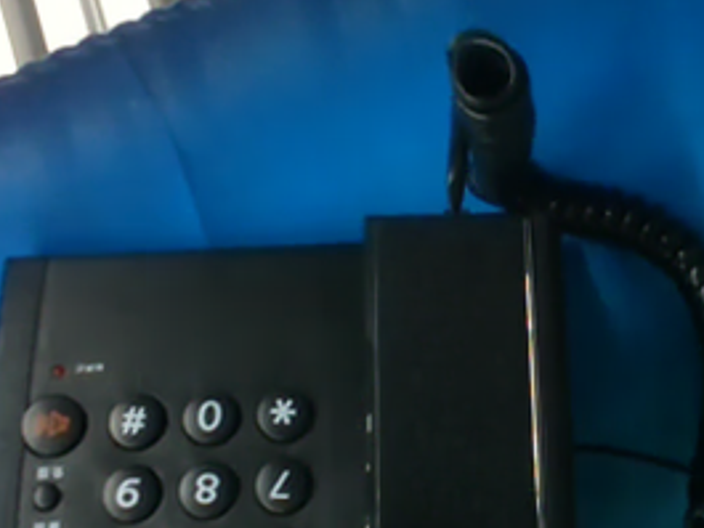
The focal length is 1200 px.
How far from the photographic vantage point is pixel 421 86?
322 mm

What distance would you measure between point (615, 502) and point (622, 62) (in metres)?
0.117

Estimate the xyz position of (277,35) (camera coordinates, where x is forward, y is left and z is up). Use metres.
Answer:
(0.328, 0.020, 0.061)

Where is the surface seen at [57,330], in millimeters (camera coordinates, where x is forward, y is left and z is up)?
(290, 68, -16)

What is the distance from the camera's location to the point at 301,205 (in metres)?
0.324

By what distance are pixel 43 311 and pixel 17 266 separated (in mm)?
14

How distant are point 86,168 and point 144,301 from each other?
6.2 cm

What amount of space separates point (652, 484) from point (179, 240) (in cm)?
14.1

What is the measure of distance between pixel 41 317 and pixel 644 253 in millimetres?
149

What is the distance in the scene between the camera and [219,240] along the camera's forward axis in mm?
326

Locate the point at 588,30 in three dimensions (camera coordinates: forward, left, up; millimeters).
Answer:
(317, -63, 63)

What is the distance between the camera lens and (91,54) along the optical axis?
33.4cm

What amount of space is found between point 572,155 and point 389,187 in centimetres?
5.0

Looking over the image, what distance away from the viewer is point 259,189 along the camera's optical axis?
1.069ft

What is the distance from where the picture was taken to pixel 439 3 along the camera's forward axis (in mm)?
324

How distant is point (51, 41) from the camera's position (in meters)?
0.341

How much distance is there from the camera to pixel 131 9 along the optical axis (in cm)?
33.8

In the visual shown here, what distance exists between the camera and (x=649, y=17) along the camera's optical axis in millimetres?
315
